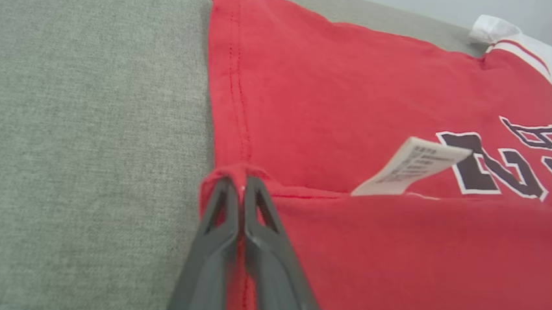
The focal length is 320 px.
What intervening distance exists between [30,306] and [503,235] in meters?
0.22

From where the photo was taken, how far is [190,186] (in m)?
0.13

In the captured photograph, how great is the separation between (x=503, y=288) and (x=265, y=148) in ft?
0.44

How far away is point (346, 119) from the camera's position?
0.19m

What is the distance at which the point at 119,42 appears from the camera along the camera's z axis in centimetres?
16.0

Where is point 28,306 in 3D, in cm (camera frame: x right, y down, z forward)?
(-7.9, 4.8, 8.5)

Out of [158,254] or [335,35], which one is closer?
[158,254]

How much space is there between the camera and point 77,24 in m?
0.16

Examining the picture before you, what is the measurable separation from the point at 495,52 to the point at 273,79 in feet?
0.82

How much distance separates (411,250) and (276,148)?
7.9cm

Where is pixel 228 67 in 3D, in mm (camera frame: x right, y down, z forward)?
(-26, -49, 175)

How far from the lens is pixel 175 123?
0.468ft

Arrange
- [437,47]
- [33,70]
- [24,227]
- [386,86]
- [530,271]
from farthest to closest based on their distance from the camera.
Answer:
[437,47]
[386,86]
[530,271]
[33,70]
[24,227]

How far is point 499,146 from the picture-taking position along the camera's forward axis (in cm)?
23.6

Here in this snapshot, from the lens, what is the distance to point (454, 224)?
6.63 inches

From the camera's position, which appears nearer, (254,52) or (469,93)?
(254,52)

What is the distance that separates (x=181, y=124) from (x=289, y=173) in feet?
0.18

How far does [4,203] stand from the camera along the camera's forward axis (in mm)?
97

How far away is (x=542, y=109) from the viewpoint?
29.8 centimetres

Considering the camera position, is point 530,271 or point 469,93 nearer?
point 530,271

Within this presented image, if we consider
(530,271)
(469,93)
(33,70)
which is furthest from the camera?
(469,93)

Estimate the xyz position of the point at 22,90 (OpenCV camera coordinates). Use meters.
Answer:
(-0.111, -0.029, 0.123)

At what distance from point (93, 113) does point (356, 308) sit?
139 millimetres
